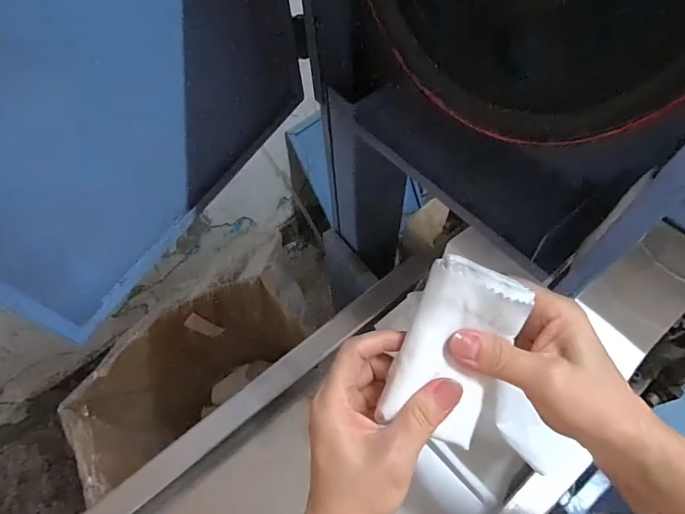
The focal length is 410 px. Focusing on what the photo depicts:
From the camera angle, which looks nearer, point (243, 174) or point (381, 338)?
point (381, 338)

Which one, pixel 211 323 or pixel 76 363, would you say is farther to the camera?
pixel 76 363

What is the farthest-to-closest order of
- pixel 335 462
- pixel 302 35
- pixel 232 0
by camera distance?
pixel 302 35
pixel 232 0
pixel 335 462

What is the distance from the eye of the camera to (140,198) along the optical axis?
16.71 inches

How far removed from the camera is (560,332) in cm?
25.7

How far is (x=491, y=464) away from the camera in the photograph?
1.519 ft

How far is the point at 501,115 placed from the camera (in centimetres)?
39.4

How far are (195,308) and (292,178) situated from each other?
0.743 m

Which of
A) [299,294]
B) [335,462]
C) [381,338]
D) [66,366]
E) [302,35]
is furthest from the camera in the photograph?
[66,366]

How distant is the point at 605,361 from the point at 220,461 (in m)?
0.439

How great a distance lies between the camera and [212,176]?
47.7 centimetres

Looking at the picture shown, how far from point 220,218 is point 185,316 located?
64.7 cm

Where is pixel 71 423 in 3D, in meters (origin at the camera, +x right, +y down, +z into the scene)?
(-0.453, 0.278, 0.685)

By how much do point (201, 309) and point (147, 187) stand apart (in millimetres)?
447

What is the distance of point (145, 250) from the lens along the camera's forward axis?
1.438ft

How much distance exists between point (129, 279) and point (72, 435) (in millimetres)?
427

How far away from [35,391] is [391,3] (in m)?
1.554

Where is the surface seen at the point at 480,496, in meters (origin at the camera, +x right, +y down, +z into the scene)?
(0.155, 0.269, 0.462)

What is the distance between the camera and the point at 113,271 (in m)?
0.416

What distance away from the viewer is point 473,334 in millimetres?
261

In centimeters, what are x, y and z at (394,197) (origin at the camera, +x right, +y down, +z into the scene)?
(10.2, -11.9, 81.5)

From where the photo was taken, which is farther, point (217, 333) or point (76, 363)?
point (76, 363)

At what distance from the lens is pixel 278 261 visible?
833 millimetres
